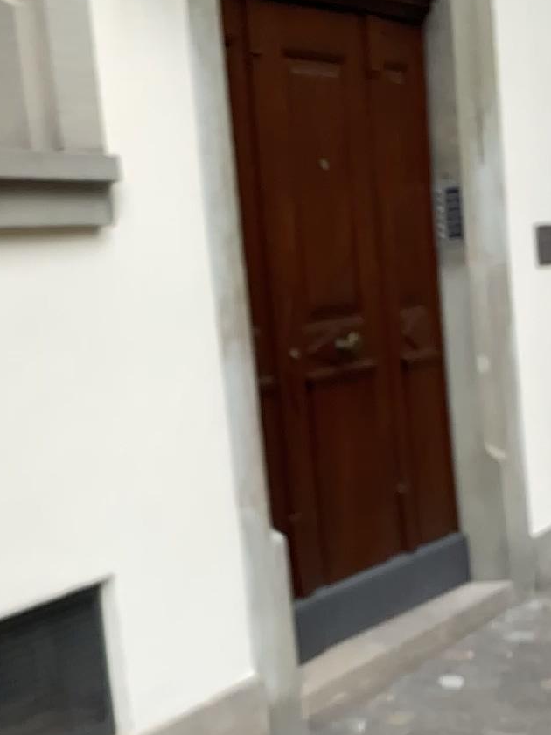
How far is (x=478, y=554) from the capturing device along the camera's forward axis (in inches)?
190

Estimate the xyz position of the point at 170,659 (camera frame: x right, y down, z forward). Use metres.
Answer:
(-0.25, 0.69, 3.28)

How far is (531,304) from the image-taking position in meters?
4.99

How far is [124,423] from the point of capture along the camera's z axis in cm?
316

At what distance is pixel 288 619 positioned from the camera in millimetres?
4029

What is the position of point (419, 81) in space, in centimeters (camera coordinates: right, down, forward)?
(47, -94, 476)

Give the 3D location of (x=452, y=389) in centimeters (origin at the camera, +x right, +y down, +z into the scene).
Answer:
(59, 8, 479)

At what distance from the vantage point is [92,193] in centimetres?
304

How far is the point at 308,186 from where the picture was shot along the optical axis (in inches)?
169

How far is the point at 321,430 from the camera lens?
13.9 feet

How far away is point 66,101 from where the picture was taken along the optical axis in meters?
3.04

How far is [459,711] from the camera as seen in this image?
3.76 meters
